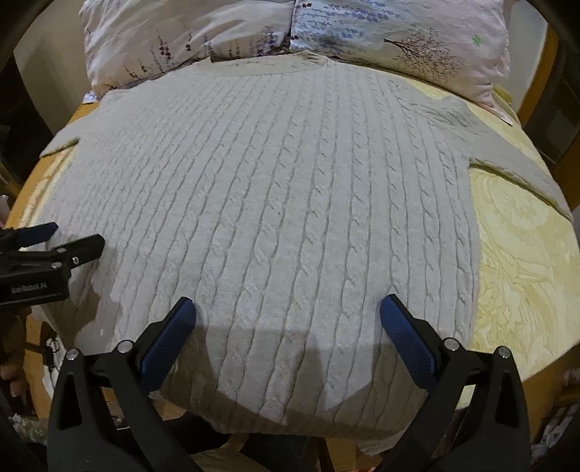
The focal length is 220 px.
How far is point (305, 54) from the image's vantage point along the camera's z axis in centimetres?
25.9

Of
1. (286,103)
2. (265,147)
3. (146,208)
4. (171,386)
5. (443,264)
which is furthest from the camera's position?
(286,103)

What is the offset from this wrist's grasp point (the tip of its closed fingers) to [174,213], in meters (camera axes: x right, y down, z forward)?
(-0.078, -0.053, 0.005)

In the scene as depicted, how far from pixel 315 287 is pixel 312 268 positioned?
1.0cm

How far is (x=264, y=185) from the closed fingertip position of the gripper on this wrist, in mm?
73

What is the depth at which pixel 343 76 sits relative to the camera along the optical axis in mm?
230

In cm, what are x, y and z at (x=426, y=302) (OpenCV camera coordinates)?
(7.4, 3.5, 10.0)

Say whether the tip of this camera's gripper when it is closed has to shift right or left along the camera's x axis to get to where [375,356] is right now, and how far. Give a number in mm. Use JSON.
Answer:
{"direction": "right", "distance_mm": 40}

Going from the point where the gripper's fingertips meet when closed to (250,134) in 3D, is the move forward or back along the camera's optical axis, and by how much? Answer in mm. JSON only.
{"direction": "forward", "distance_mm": 39}

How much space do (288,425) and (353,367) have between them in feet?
0.139

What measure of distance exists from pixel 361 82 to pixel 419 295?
0.843ft

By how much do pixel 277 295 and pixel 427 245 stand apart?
93 millimetres

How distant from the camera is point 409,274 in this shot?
0.357ft

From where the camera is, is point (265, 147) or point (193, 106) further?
point (193, 106)

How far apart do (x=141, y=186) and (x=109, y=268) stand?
71 millimetres

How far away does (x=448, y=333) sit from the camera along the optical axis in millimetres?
90

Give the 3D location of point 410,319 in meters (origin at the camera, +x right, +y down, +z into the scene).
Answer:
(0.051, 0.034, 0.079)

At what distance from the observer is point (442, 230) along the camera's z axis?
12.0cm

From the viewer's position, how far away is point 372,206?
13.1 centimetres

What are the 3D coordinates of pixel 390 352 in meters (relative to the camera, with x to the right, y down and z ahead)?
(0.049, 0.056, 0.090)

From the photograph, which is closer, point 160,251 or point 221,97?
point 160,251

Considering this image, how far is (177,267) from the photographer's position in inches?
4.55

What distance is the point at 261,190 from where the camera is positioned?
13.9 cm

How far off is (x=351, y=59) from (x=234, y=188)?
12.52 inches

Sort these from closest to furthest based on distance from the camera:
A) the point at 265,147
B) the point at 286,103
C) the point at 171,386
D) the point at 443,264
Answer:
1. the point at 171,386
2. the point at 443,264
3. the point at 265,147
4. the point at 286,103

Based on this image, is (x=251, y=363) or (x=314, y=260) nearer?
(x=251, y=363)

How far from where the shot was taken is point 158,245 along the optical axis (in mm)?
123
